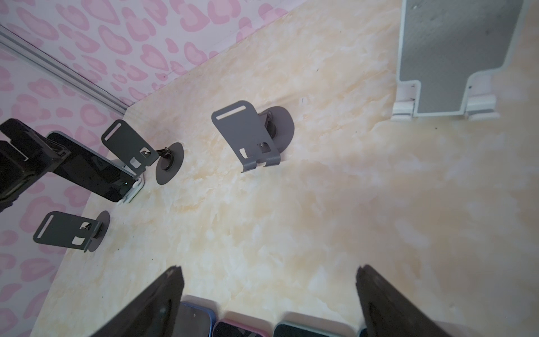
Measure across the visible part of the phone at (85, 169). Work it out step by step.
True size: about 7.2 cm
Edges: (77, 184), (95, 152)
Size in the image = sqrt((95 - 77)^2 + (184 - 152)^2) = 37 px
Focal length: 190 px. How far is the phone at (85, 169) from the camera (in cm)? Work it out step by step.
Depth = focal length * true size / size in the image = 190 * 7.2 / 37 = 37.0 cm
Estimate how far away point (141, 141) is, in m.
0.32
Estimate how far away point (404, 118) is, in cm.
16.7
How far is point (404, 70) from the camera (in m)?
0.16
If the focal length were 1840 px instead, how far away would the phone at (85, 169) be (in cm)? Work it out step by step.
Depth = focal length * true size / size in the image = 1840 * 7.2 / 37 = 358.1 cm
